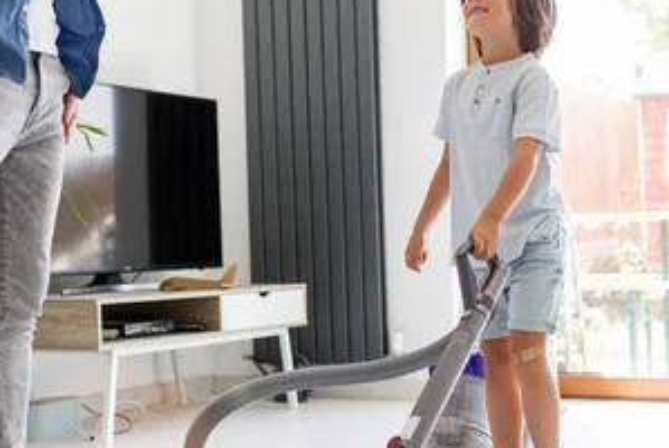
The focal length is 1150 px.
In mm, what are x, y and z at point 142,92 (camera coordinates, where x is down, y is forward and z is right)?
(-418, 3809, -616)

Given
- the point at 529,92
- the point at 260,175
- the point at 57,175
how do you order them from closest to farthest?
1. the point at 57,175
2. the point at 529,92
3. the point at 260,175

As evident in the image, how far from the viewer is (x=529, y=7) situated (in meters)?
2.21

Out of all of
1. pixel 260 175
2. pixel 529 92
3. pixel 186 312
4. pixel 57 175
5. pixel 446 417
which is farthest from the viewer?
pixel 260 175

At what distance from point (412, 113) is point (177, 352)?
3.93ft

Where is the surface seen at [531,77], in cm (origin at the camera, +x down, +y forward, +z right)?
(-27, 215, 37)

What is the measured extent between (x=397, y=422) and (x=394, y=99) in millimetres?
1261

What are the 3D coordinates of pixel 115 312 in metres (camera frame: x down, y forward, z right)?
(0.29, 3.76, -0.70)

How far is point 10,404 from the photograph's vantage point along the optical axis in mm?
1764

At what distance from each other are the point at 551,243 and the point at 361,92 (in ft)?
6.95

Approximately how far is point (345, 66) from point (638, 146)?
1080mm

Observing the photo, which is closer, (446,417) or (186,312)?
(446,417)

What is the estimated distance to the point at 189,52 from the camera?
445 cm

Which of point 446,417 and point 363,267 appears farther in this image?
point 363,267

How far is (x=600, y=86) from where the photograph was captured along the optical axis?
13.1 feet

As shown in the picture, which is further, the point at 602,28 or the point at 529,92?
the point at 602,28

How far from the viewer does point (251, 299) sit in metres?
3.77

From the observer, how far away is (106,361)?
3.46 m

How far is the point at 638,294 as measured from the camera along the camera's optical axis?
3.90 metres

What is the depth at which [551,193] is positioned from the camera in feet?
7.18

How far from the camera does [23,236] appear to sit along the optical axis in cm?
176

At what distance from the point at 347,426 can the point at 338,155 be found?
1.17 m

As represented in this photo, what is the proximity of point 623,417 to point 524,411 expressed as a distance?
1.33m
